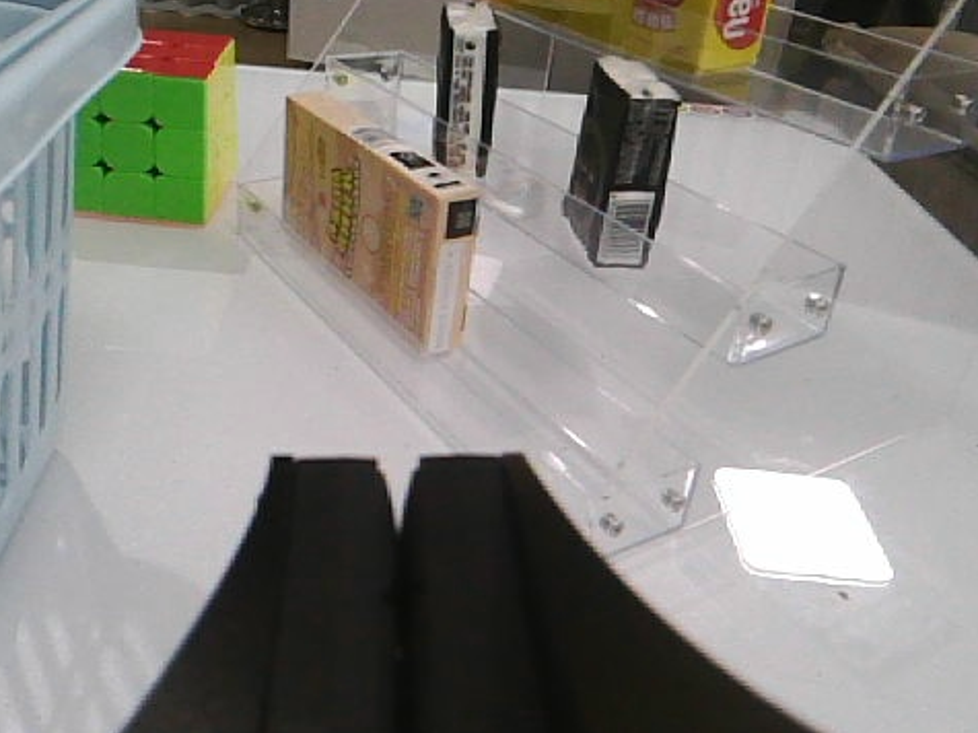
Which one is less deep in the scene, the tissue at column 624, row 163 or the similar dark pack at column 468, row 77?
The tissue.
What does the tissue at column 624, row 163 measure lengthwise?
Roughly 8.1 cm.
